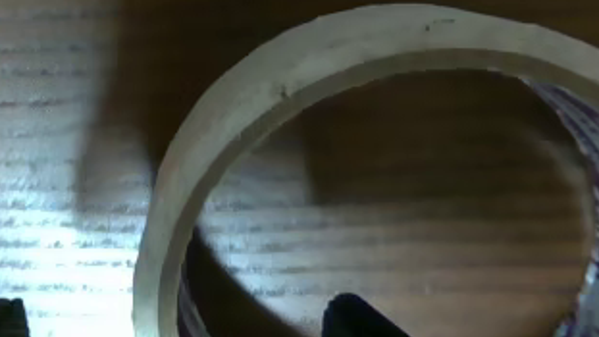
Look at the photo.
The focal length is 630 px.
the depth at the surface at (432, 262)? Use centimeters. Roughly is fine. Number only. 13
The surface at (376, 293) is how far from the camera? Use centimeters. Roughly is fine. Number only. 13
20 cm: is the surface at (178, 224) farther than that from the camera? no
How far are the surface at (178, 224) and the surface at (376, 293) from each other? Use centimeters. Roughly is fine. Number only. 5
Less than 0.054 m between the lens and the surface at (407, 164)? no
